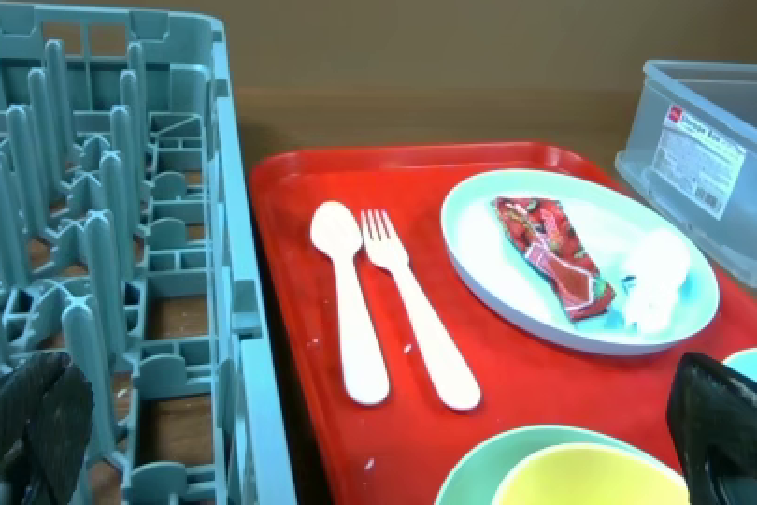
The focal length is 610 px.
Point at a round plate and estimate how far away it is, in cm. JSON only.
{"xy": [614, 221], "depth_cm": 46.4}
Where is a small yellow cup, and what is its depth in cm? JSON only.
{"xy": [576, 474], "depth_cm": 19.0}
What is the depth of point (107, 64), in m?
0.48
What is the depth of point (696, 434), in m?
0.09
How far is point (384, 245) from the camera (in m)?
0.40
